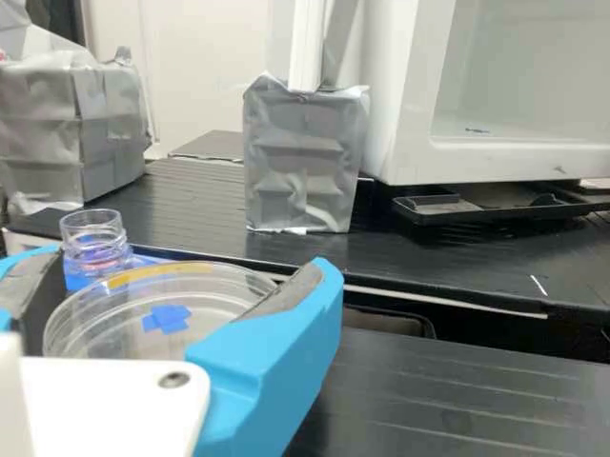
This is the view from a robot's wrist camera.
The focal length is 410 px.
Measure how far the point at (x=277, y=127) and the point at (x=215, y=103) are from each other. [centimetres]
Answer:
It comes to 96.3 cm.
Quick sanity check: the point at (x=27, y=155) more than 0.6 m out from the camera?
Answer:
no
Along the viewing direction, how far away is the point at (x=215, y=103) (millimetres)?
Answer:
1203 mm.
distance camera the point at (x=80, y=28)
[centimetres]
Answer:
It's roughly 107.5 cm from the lens.
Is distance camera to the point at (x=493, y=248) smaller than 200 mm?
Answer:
no
